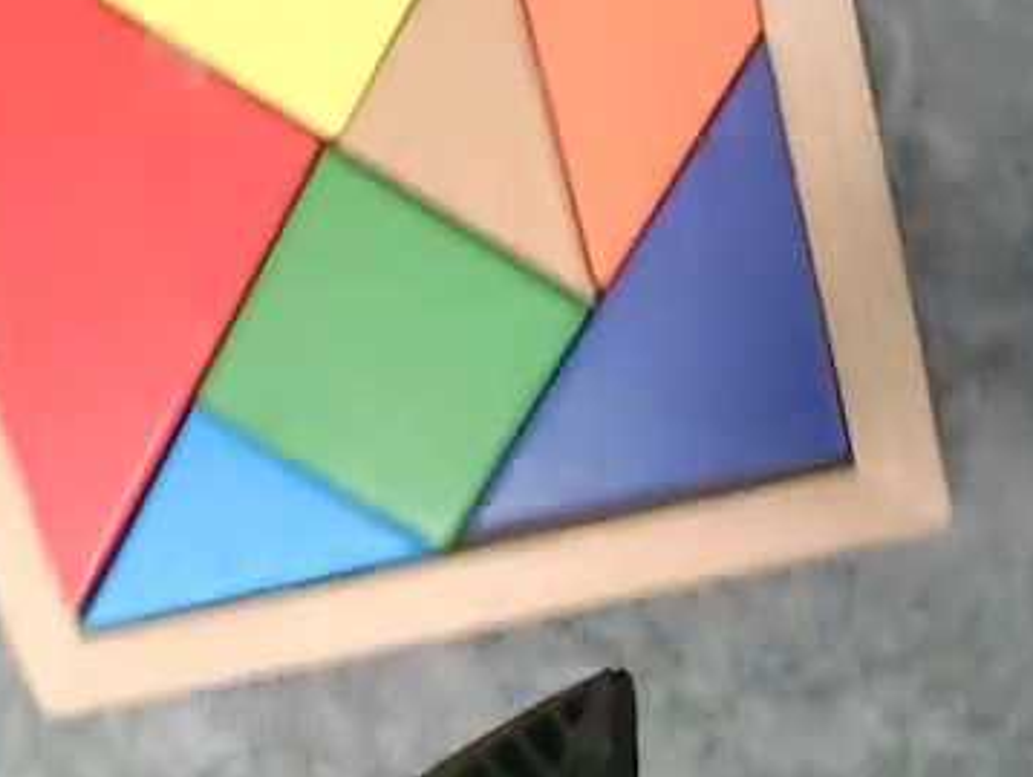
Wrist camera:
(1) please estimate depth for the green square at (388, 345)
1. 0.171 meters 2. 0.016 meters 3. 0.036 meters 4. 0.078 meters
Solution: 1
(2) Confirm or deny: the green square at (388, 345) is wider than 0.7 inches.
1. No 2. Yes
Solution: 2
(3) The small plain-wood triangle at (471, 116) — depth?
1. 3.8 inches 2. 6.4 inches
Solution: 2
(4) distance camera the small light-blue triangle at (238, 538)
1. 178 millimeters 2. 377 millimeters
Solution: 1
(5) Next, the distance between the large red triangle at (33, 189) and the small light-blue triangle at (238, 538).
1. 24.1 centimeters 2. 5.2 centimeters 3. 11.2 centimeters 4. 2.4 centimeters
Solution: 2
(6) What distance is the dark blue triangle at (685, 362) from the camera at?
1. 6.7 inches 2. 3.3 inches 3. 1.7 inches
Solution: 1
